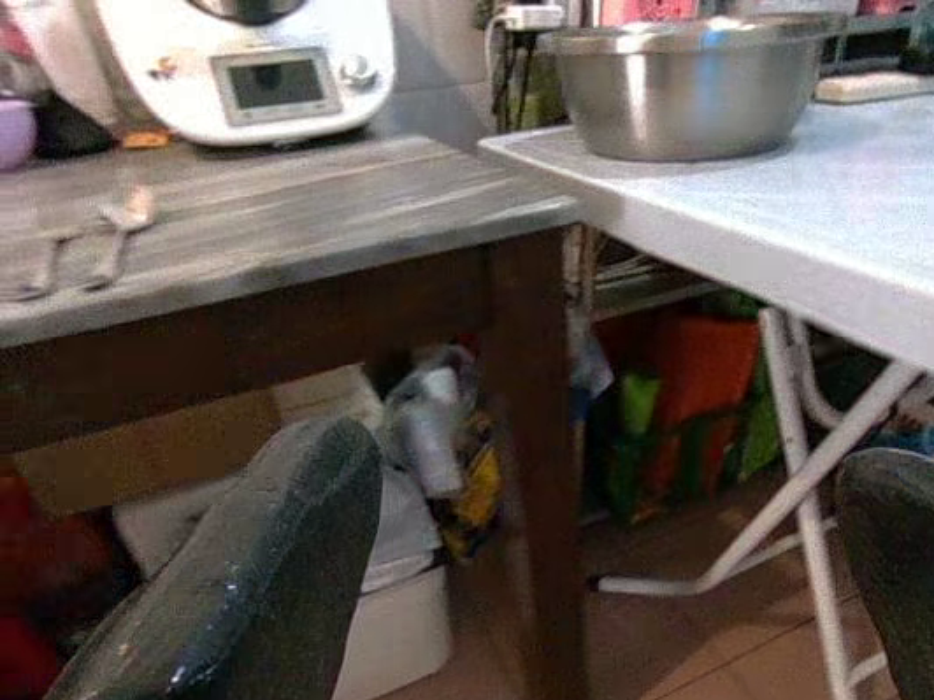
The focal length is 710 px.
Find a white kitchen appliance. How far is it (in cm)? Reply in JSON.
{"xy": [246, 62], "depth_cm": 77.1}
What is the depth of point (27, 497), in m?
0.915
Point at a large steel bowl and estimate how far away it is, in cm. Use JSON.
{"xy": [683, 85], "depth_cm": 59.6}
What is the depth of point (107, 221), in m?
0.543
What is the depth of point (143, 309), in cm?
43.1
